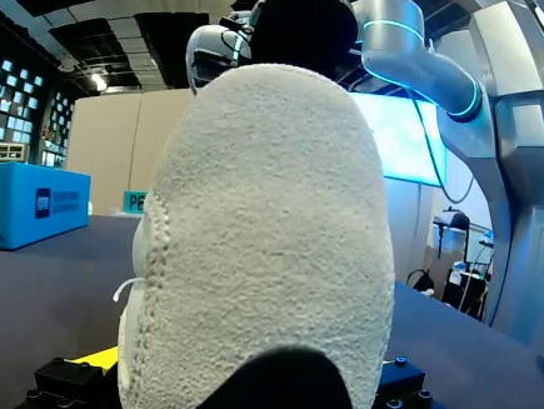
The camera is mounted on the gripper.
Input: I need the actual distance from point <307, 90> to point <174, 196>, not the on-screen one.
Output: 0.048 m.
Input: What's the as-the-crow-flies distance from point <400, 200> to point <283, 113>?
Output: 2.737 m.
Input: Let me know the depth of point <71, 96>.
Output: 4.698 m.
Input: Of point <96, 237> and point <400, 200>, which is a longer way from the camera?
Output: Point <400, 200>.
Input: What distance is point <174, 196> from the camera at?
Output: 0.063 m.
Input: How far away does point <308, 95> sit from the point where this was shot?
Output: 0.073 m.
